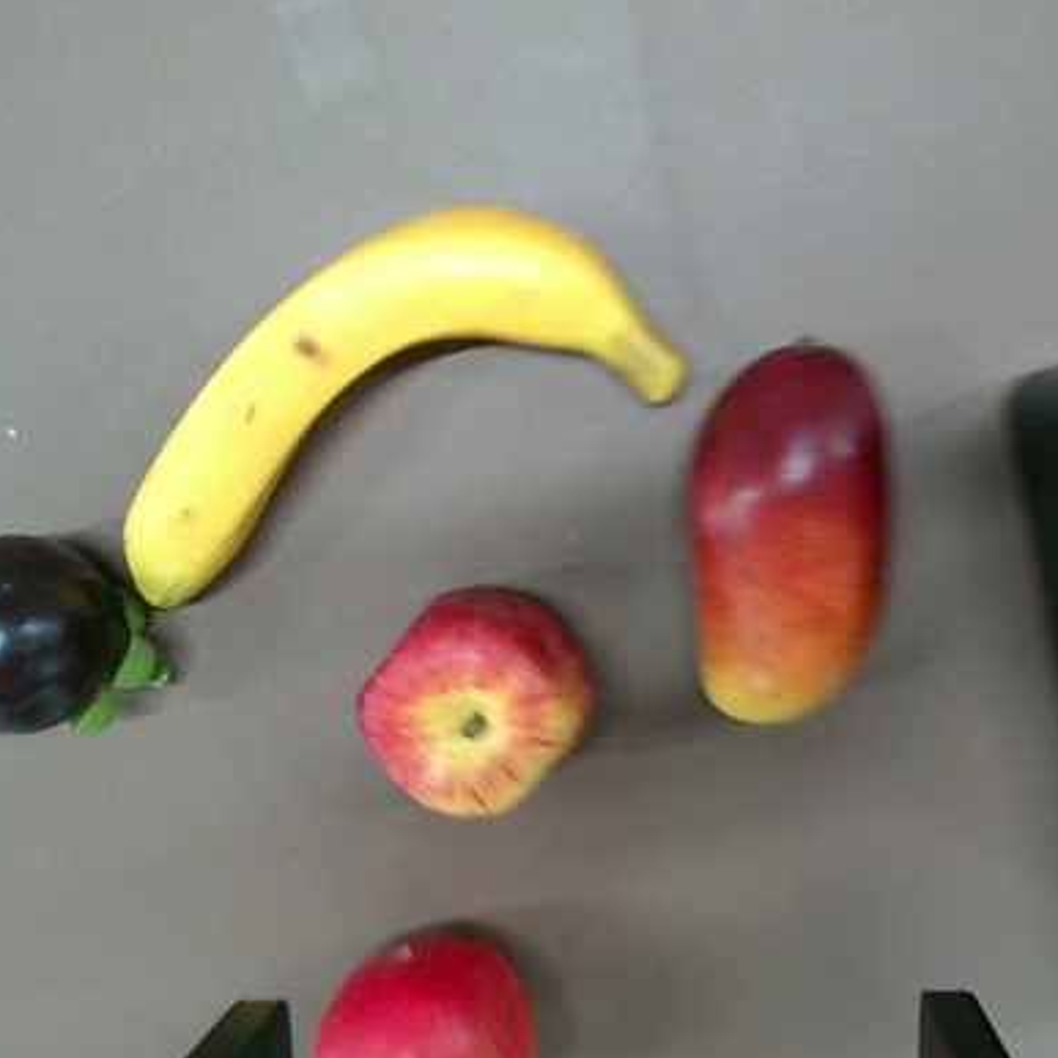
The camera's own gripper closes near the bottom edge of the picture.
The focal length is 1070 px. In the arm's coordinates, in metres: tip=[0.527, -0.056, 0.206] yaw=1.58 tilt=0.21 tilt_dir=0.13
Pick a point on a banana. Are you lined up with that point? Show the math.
Banana: at (461, 275)
Spot straight below the gripper: (633, 614)
Error right in the picture ≈ -0.045 m
Error up in the picture ≈ 0.114 m
Picture right, in the arm's axes = (cos(yaw), sin(yaw)) = (cos(1.58), sin(1.58)) = (-0.009, 1.000)
Picture up, in the arm's axes = (-sin(yaw), cos(yaw)) = (-1.000, -0.009)
Move = error right · picture right + error up · picture up = -0.045 · (-0.009, 1.000) + 0.114 · (-1.000, -0.009) = (-0.114, -0.046) m
New position = tip + move = (0.527, -0.056) + (-0.114, -0.046) = (0.413, -0.102) m
Distance to move = √((-0.114)² + (-0.046)²) = 0.123 m
Lined up (within 0.02 m)? 0.123 ≥ 0.02, so no
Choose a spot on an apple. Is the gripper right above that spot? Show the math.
Apple: at (472, 703)
Spot straight below the gripper: (633, 614)
Error right in the picture ≈ -0.047 m
Error up in the picture ≈ -0.009 m
Picture right, in the arm's axes = (cos(yaw), sin(yaw)) = (cos(1.58), sin(1.58)) = (-0.009, 1.000)
Picture up, in the arm's axes = (-sin(yaw), cos(yaw)) = (-1.000, -0.009)
Move = error right · picture right + error up · picture up = -0.047 · (-0.009, 1.000) + (-0.009) · (-1.000, -0.009) = (0.009, -0.047) m
New position = tip + move = (0.527, -0.056) + (0.009, -0.047) = (0.536, -0.103) m
Distance to move = √(0.009² + (-0.047)²) = 0.048 m
Lined up (within 0.02 m)? 0.048 ≥ 0.02, so no
